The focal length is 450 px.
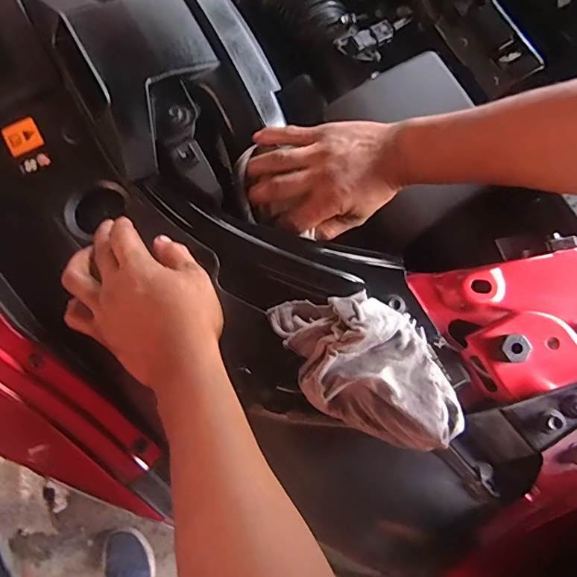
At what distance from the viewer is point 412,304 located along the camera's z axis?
1.257 ft

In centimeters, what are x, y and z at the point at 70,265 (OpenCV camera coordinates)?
(-17.9, -1.9, 37.2)

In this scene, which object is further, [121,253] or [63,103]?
[63,103]

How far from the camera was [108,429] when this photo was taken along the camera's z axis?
37.7 centimetres

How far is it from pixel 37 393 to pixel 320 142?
0.324 m

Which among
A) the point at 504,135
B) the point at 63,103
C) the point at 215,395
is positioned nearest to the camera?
the point at 215,395

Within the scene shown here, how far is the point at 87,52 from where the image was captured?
1.418 feet

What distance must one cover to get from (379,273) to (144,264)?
19.3 cm

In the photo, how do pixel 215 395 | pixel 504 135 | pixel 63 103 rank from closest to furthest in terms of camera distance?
pixel 215 395, pixel 504 135, pixel 63 103

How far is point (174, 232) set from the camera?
1.372 ft

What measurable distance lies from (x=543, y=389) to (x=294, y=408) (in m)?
0.195

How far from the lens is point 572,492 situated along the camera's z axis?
0.331 metres

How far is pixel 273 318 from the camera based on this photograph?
37.6cm

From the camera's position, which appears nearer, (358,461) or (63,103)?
(358,461)

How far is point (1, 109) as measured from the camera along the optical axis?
45.4 cm

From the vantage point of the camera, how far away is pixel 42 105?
45.5 centimetres

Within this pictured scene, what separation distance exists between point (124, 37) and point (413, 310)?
0.379m

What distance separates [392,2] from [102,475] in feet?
2.061

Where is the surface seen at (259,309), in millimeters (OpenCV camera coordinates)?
(-24, 17, 385)

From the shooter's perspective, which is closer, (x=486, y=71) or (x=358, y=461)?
(x=358, y=461)

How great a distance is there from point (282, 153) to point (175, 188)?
108mm

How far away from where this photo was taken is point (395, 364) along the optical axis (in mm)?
336

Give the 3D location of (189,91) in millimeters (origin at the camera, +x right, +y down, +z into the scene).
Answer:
(-98, -197, 453)
